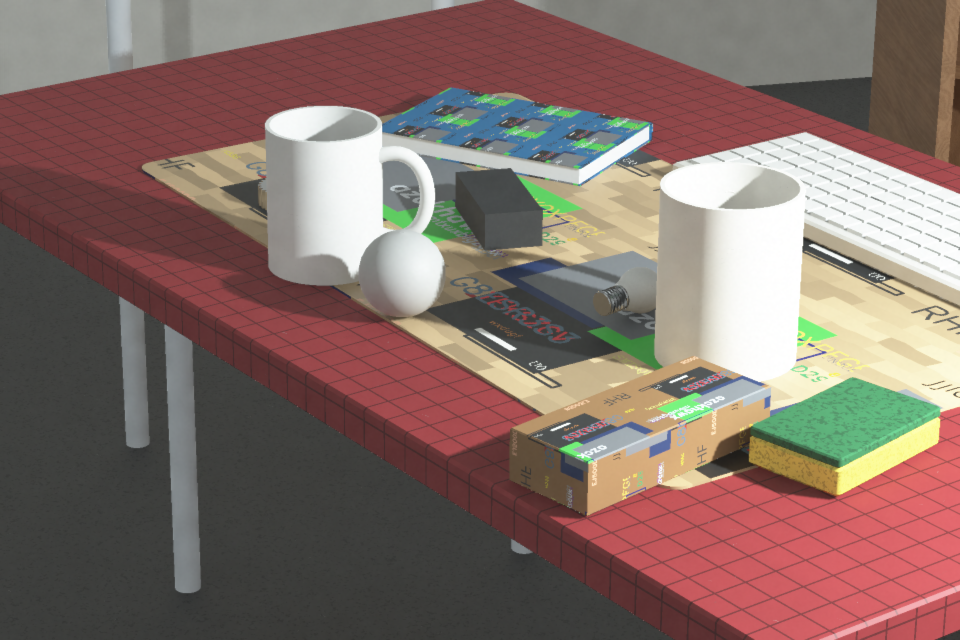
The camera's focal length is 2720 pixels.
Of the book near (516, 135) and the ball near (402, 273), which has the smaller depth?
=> the ball
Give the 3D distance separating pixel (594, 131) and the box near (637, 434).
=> 1.9 feet
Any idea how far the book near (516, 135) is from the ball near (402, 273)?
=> 1.2 feet
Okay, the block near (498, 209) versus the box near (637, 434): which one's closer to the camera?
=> the box
